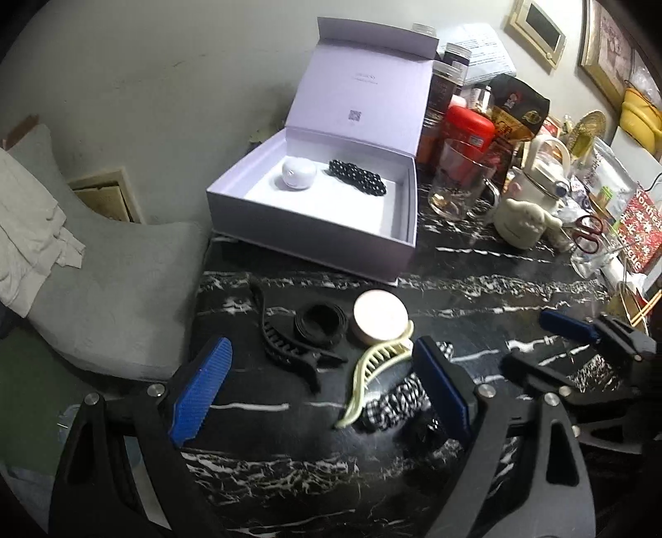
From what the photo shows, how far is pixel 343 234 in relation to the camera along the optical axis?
23.8 centimetres

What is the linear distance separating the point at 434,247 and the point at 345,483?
293mm

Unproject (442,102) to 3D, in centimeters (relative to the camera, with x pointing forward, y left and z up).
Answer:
(37.1, -22.7, 31.0)

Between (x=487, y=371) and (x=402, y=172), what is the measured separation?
1.067 feet

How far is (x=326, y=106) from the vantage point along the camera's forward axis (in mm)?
375

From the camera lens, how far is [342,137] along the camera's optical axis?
380 mm

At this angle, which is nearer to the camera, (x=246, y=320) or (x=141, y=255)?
(x=246, y=320)

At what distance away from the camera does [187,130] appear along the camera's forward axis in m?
0.530

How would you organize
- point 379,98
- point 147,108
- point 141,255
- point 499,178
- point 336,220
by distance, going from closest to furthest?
point 336,220, point 379,98, point 499,178, point 147,108, point 141,255

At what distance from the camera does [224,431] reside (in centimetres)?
15.5

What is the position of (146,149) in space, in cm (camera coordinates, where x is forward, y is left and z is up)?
(54.2, 50.6, 33.1)

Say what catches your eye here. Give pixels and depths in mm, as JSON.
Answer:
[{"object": "black marble desk", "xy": [475, 286], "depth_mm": 282}, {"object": "black-and-white checked scrunchie", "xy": [396, 403], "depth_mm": 158}, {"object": "lilac box", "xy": [313, 236], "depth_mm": 250}, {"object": "white pod", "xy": [299, 175], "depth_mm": 336}, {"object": "pink-lidded tin", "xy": [380, 314], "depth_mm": 218}]

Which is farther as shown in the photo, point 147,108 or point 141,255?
point 141,255

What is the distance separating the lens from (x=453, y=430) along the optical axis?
0.063 meters

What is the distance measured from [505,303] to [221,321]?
0.337 m

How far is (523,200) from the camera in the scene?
0.945 feet

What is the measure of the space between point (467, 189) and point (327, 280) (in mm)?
244

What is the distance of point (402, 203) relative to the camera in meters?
0.359
